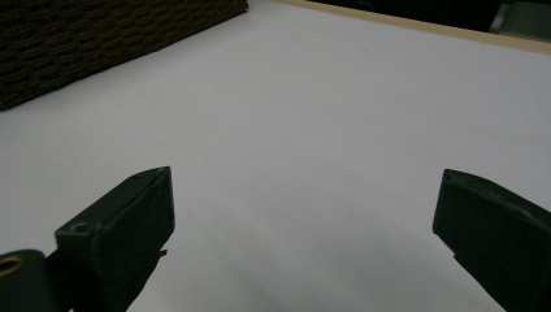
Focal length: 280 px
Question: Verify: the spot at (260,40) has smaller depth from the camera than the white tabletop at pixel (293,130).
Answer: no

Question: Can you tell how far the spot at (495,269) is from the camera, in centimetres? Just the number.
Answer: 7.1

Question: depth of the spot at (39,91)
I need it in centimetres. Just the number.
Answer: 33.1

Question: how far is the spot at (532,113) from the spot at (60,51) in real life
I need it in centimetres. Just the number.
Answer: 49.5

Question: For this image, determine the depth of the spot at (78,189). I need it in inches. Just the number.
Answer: 8.7

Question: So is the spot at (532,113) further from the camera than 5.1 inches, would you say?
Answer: yes

